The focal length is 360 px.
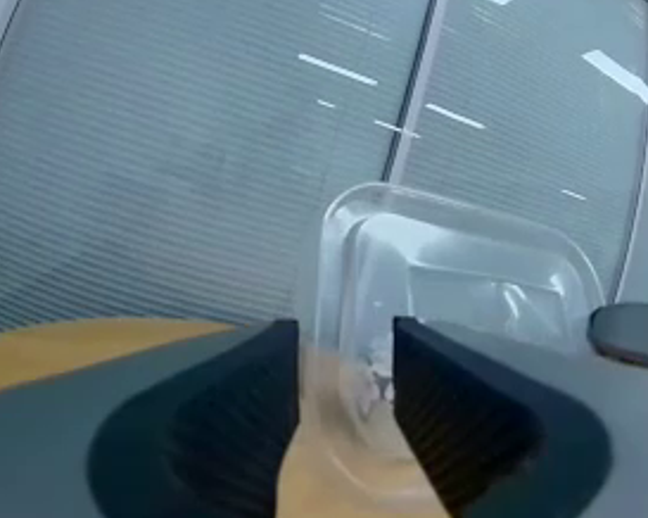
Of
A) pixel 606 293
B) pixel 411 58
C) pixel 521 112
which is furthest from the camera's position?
pixel 606 293

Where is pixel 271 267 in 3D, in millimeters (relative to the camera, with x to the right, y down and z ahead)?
(-125, 22, 875)

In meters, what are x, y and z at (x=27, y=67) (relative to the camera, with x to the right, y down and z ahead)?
(-0.700, -0.388, 0.613)

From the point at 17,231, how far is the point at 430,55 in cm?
113.3

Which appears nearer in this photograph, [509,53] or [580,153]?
[509,53]

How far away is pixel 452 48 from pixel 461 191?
405 millimetres

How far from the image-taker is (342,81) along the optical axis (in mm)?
791

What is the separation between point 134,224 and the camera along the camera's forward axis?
77.3 cm

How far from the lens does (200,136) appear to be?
754 mm

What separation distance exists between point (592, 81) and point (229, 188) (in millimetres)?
1257

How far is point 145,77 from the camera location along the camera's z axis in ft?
2.253

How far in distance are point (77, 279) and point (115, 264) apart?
0.102 meters

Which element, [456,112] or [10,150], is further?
[456,112]

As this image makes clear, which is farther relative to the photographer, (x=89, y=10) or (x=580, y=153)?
(x=580, y=153)

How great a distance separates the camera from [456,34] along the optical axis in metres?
0.819

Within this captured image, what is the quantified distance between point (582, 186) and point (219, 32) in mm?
1233

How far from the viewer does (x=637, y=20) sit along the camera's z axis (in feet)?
3.142

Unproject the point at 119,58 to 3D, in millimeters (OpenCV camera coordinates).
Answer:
(-474, -424, 660)

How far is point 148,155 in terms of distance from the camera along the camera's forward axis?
739mm

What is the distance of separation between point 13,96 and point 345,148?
0.814 m

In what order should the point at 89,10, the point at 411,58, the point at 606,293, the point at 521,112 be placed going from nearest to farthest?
the point at 89,10 → the point at 411,58 → the point at 521,112 → the point at 606,293

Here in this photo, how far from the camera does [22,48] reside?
59.6 centimetres

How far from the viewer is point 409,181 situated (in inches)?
35.53
